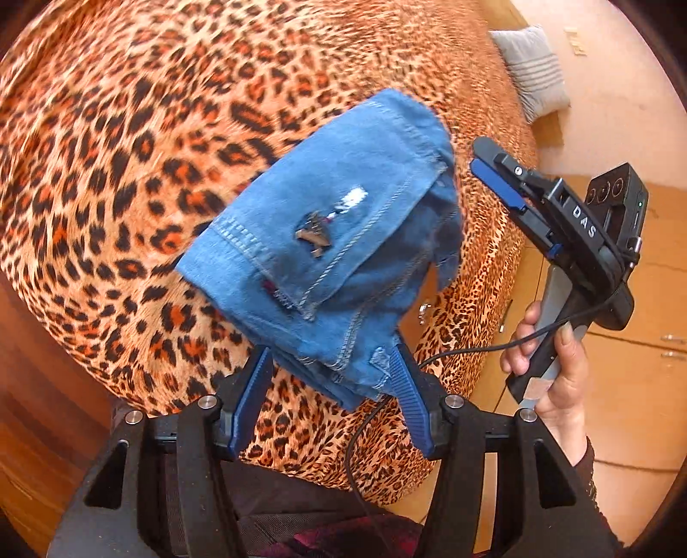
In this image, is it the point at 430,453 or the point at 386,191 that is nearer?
the point at 430,453

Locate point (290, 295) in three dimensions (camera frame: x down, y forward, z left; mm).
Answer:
(7, 141, 23)

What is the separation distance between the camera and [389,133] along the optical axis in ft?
0.535

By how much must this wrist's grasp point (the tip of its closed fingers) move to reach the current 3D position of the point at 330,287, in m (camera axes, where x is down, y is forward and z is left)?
(-0.032, 0.020, 0.001)

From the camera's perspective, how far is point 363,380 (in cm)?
18.0

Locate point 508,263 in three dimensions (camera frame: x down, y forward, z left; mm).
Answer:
(-47, 552, -433)

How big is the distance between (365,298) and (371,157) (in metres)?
0.092

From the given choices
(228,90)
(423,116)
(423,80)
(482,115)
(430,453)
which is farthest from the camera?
(482,115)

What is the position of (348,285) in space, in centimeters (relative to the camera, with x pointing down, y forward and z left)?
(0.2, 15.6, -0.9)

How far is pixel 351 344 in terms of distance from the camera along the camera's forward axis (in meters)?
0.167

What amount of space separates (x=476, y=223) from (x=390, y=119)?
297 millimetres

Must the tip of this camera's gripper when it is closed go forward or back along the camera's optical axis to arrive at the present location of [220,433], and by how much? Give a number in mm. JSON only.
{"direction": "back", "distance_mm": 68}

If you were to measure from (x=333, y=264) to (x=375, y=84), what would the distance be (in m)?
0.196

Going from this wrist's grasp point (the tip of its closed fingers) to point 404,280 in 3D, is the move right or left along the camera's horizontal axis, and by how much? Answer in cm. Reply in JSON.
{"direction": "right", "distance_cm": 5.2}

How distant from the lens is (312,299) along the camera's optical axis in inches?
5.83

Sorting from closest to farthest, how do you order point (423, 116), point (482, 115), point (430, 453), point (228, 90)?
point (430, 453)
point (228, 90)
point (423, 116)
point (482, 115)

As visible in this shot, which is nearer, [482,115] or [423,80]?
[423,80]

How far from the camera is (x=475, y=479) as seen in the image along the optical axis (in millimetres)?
42

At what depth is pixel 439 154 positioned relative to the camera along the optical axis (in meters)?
0.178

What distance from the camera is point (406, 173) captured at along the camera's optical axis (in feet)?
0.540

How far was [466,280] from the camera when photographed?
378 mm

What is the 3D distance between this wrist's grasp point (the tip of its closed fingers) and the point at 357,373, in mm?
57

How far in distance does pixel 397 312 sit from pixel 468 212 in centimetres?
26.5

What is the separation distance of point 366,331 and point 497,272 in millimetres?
457

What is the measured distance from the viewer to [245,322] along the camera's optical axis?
0.132 m

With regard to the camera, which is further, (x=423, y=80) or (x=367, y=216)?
(x=423, y=80)

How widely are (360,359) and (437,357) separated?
0.630 feet
